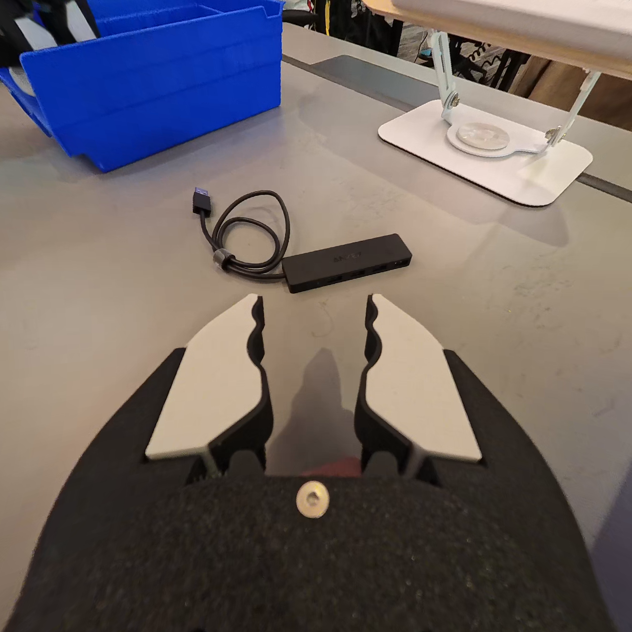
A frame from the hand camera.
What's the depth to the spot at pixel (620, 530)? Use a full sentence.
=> From the viewpoint of this photo, the spot at pixel (620, 530) is 135 millimetres away.
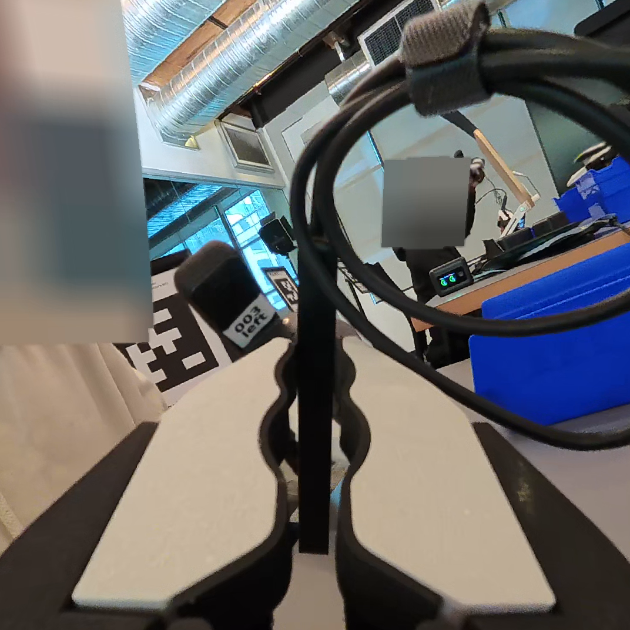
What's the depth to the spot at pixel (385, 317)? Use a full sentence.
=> From the viewpoint of this photo, the spot at pixel (385, 317) is 3706 millimetres away.
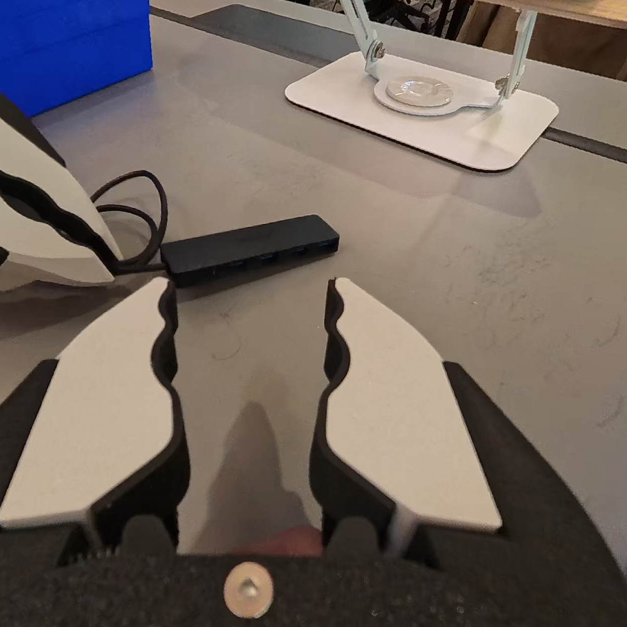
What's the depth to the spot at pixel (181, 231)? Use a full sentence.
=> From the viewpoint of this photo, the spot at pixel (181, 231) is 264 millimetres away.
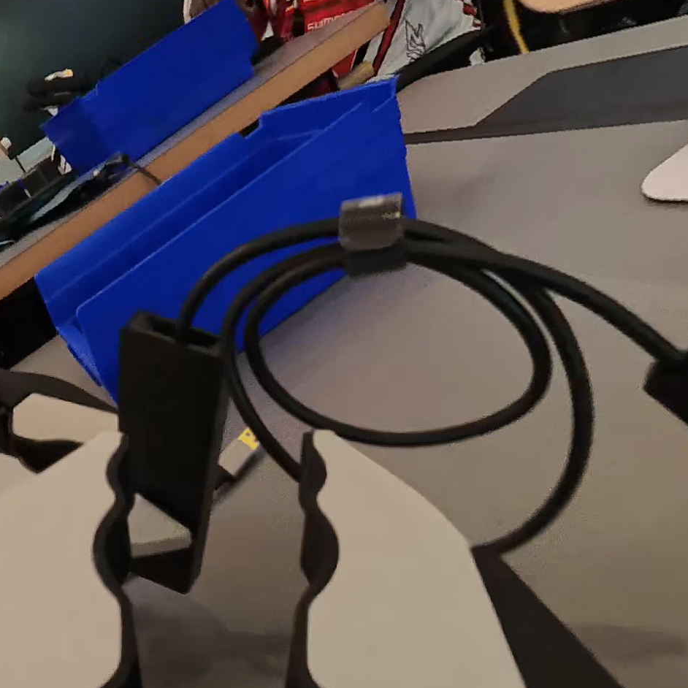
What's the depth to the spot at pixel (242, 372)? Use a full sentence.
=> From the viewpoint of this photo, the spot at pixel (242, 372) is 442 millimetres away.
